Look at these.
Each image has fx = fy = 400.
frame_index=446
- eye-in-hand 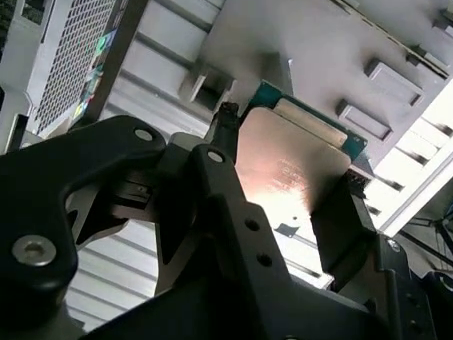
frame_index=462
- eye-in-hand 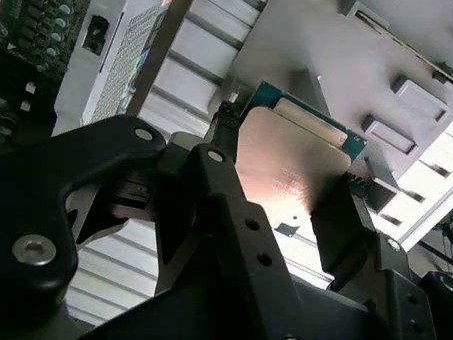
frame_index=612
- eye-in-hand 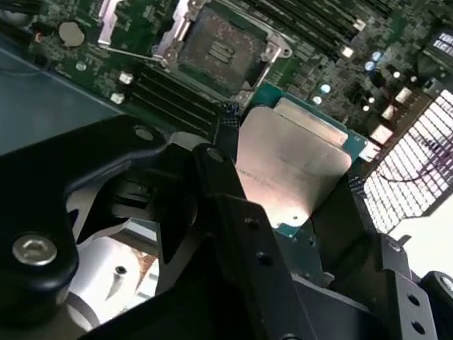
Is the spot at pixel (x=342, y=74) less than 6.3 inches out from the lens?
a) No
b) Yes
a)

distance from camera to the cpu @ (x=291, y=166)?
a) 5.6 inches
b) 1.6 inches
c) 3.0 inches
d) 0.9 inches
a)

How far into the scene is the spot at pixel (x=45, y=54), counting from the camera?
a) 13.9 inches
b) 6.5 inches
a)

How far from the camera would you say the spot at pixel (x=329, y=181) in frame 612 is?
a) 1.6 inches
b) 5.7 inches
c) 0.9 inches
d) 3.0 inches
b)

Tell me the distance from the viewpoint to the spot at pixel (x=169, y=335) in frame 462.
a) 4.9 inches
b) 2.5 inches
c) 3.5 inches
b)

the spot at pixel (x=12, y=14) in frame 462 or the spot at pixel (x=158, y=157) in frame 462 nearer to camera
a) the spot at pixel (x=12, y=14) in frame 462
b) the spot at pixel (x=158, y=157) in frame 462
b)

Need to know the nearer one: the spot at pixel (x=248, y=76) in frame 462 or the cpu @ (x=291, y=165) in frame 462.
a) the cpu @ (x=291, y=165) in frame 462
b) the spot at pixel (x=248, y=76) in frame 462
a)

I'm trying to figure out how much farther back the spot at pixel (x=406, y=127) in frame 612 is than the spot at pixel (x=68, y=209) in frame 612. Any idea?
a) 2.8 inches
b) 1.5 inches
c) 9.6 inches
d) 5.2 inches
c)

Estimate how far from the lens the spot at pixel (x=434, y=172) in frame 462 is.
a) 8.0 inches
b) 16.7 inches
b)

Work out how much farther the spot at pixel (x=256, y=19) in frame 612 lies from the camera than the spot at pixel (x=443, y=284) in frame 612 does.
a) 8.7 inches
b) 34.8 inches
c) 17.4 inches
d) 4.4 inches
a)

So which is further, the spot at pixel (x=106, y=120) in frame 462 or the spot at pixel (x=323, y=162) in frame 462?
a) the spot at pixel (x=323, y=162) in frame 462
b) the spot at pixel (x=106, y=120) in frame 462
a)

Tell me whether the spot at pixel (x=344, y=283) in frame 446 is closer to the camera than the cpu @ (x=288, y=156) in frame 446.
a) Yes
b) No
a)

